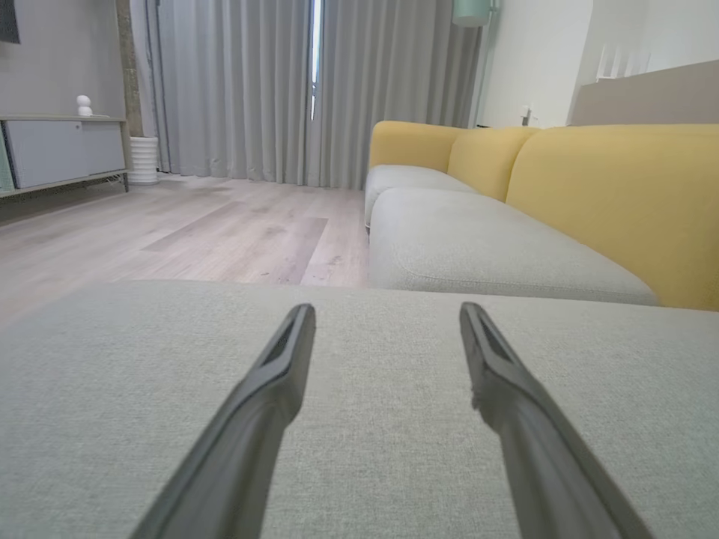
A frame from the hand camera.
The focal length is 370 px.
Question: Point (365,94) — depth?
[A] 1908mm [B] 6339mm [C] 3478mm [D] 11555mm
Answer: C

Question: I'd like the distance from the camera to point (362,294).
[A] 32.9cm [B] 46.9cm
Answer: B

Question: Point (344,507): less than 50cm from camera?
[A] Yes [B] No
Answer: A

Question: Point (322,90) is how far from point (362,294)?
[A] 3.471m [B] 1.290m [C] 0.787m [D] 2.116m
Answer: A

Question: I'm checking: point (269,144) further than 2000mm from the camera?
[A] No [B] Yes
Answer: B

